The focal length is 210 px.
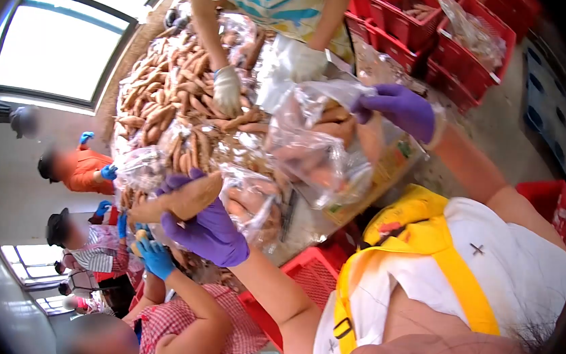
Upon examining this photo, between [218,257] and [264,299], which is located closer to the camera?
[218,257]

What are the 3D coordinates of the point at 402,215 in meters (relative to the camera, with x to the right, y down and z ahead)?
(0.248, 0.078, 0.375)

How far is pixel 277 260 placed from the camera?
719 millimetres

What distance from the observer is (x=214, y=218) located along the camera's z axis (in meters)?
0.279

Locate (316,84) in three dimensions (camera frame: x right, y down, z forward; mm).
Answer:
(75, -207, 429)

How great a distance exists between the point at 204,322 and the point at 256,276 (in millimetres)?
367

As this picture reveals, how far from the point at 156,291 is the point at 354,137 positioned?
2.932ft

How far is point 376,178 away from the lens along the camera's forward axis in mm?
536

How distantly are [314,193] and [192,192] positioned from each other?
0.357 metres

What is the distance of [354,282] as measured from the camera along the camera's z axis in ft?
0.798

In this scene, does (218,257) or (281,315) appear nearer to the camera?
(218,257)

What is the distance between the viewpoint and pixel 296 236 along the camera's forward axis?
68.3 cm

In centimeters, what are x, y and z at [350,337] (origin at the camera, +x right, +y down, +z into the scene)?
(7.9, 18.4, 17.7)

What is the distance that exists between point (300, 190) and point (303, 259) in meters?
0.258

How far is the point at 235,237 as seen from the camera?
274 mm

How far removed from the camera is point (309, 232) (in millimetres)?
671

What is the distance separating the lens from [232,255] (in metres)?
0.269

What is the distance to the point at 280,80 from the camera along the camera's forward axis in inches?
28.44

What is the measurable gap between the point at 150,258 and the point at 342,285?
58.1 centimetres

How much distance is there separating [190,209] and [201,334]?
468 mm
